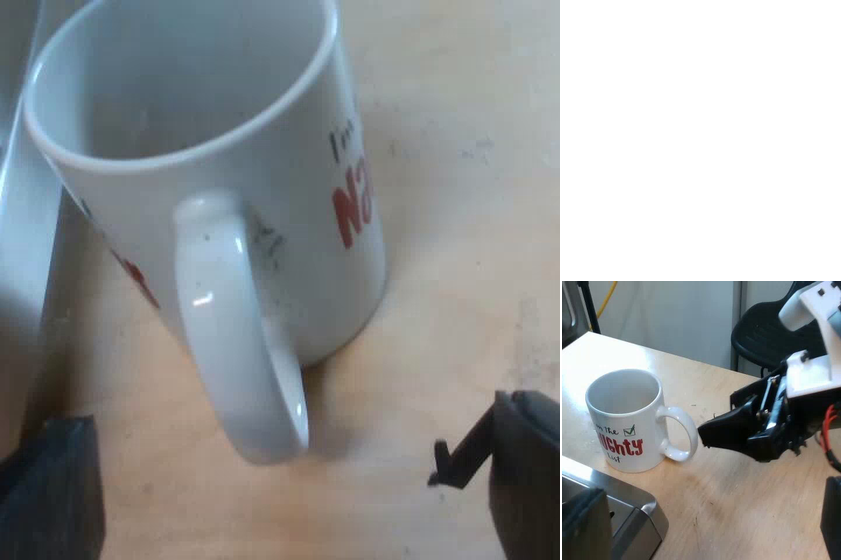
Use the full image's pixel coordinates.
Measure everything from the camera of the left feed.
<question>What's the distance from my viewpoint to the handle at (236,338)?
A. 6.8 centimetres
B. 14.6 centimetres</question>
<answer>B</answer>
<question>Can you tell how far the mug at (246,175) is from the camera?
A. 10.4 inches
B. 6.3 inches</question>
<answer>B</answer>
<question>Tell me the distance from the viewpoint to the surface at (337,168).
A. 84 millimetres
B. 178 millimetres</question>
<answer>B</answer>
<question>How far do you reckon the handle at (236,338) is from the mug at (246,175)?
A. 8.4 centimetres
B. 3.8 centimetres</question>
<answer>B</answer>
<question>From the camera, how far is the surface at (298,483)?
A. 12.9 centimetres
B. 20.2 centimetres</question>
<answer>B</answer>
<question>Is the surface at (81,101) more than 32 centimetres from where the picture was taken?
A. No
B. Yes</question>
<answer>A</answer>
